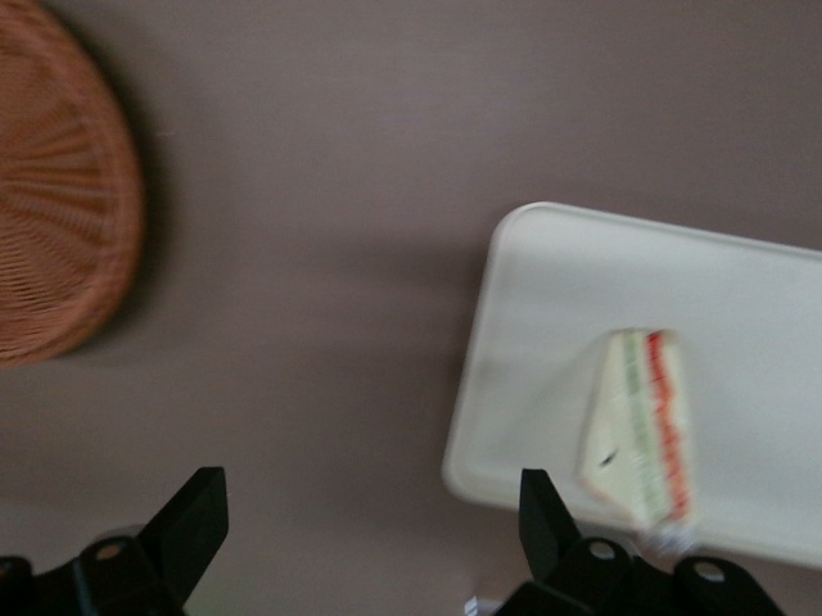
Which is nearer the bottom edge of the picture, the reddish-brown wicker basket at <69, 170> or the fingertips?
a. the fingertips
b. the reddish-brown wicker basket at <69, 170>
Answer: a. the fingertips
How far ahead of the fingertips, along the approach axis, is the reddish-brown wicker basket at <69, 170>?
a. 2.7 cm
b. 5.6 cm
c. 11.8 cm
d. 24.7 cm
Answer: d. 24.7 cm
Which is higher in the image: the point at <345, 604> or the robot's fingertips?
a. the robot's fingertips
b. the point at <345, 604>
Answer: a. the robot's fingertips
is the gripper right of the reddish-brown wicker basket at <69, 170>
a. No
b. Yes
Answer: b. Yes
